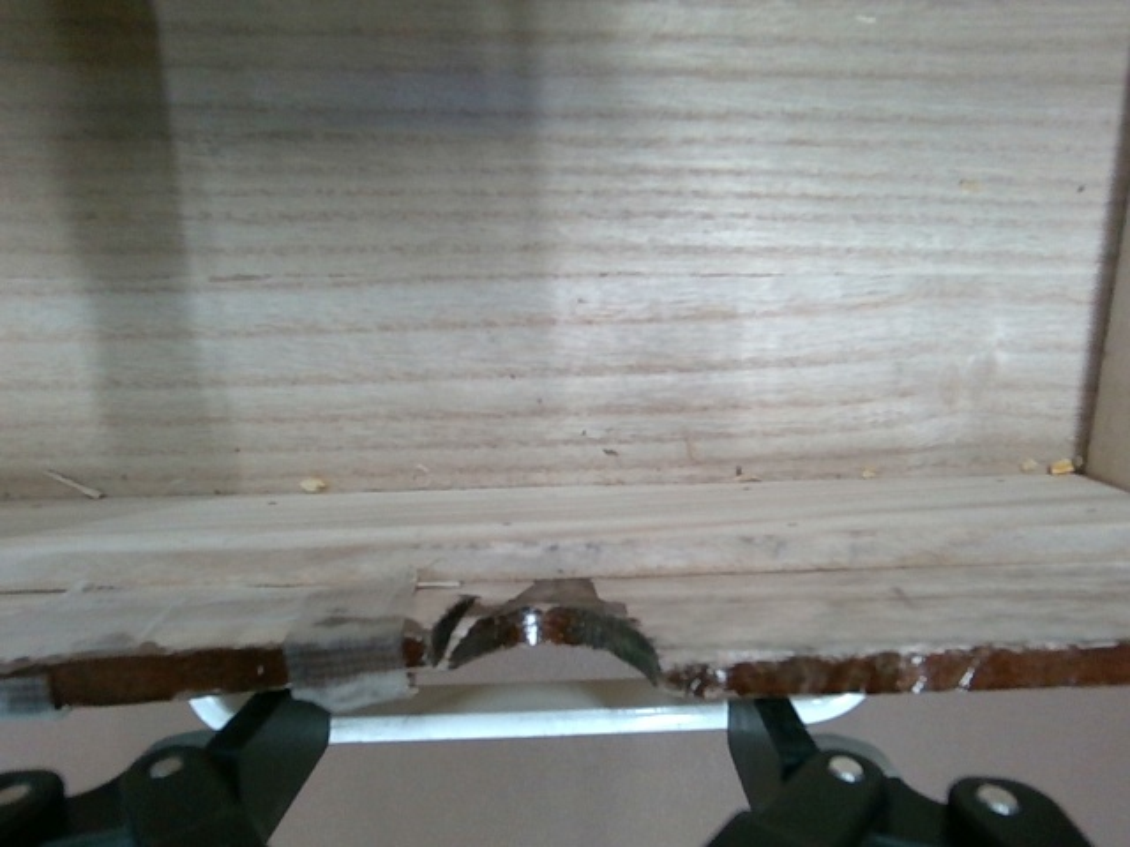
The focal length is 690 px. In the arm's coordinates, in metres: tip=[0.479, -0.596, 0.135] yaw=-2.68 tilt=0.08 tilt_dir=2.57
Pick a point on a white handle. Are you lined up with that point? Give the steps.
White handle: pixel (530, 710)
Where the gripper would land: (531, 596)
Offset right in the image: about 0.000 m
Offset up in the image: about -0.017 m
Image right, in the arm's axes = (cos(yaw), sin(yaw)) = (cos(-2.68), sin(-2.68)) = (-0.895, -0.445)
Image up, in the arm's axes = (-sin(yaw), cos(yaw)) = (0.445, -0.895)
Move = offset right * image right + offset up * image up = 0.000 * (-0.895, -0.445) + (-0.017) * (0.445, -0.895) = (-0.008, 0.015) m
Goal = tip + move = (0.479, -0.596) + (-0.008, 0.015) = (0.471, -0.581) m
Length of the move = sqrt((-0.008)^2 + 0.015^2) = 0.017 m
Lined up (within 0.02 m)? 0.017 < 0.02, so yes
